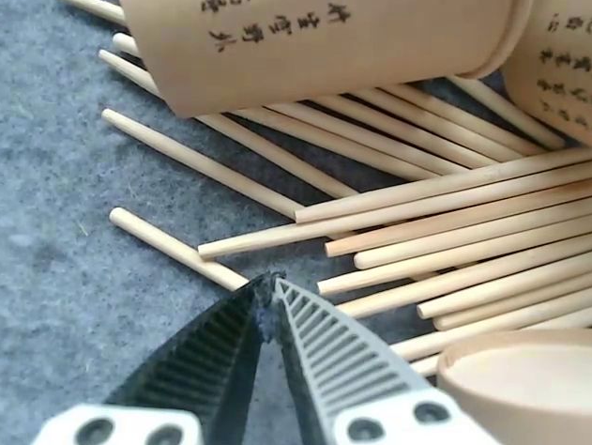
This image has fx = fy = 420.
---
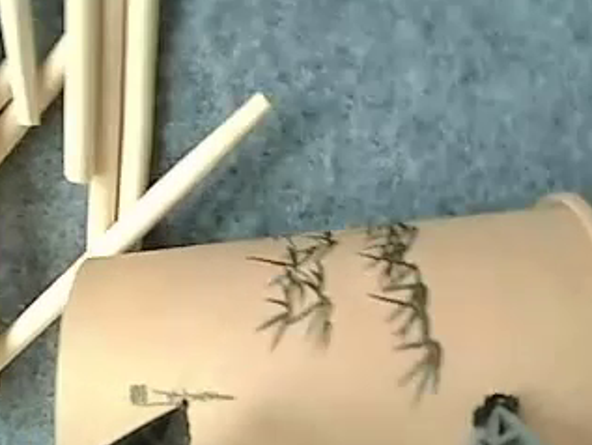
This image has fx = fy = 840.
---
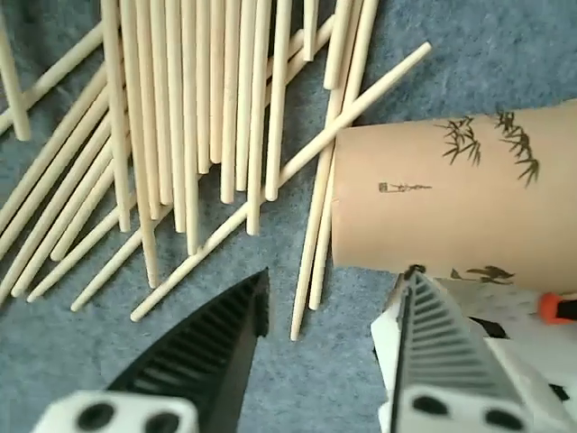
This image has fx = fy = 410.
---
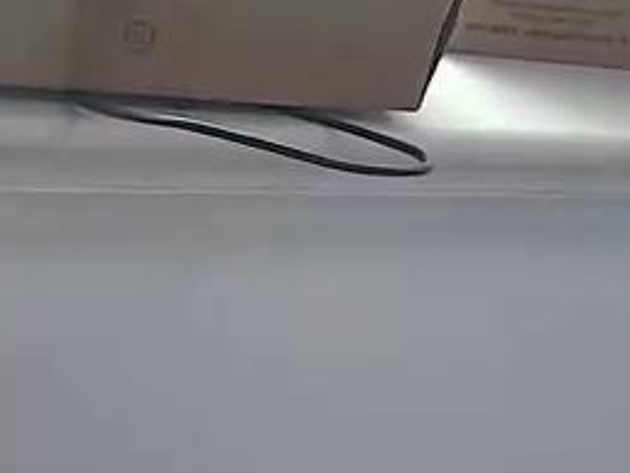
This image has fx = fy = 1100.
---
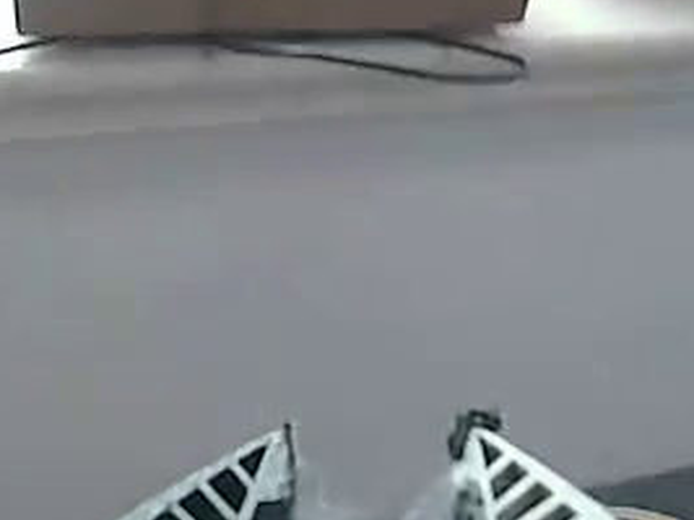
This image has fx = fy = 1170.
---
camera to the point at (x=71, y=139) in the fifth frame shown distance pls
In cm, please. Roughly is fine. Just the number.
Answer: 44
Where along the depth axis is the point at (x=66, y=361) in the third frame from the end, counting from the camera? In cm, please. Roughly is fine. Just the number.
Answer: 24
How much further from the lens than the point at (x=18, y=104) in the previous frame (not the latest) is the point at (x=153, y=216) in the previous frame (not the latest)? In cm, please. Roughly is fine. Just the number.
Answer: 6
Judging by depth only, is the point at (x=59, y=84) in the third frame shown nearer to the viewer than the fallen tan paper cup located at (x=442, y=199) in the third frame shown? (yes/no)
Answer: no
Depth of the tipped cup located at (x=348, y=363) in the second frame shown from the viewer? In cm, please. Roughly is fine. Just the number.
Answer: 14
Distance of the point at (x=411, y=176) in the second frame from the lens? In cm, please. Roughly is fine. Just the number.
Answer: 17
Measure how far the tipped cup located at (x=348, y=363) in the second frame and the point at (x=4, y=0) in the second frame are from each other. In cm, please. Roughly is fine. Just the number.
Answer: 9
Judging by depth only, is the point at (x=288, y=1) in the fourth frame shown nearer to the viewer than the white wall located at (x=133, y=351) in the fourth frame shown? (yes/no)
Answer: yes
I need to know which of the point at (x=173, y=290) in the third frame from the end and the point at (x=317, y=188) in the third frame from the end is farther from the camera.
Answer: point at (x=173, y=290) in the third frame from the end
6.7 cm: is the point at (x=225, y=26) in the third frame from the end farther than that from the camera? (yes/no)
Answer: yes
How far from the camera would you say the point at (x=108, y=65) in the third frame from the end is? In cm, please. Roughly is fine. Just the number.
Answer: 16
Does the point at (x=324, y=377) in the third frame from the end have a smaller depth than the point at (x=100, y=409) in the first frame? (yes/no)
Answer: no
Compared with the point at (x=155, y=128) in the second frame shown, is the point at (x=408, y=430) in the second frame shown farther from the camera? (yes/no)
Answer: no
